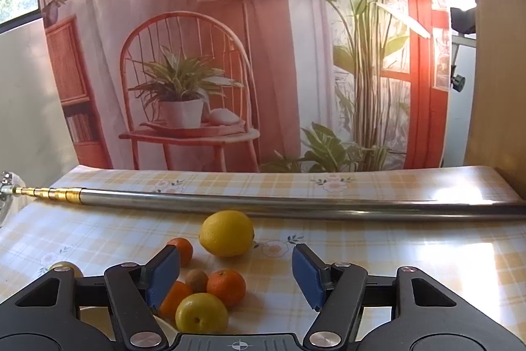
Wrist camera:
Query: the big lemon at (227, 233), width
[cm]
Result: ~6.3 cm
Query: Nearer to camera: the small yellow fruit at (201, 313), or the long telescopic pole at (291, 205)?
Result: the small yellow fruit
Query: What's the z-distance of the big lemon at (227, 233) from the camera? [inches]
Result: ~12.8 in
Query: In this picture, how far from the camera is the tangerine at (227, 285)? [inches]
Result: ~10.8 in
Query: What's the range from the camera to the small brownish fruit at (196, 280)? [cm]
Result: ~29.3 cm
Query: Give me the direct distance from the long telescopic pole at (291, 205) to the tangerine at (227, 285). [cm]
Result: ~14.9 cm
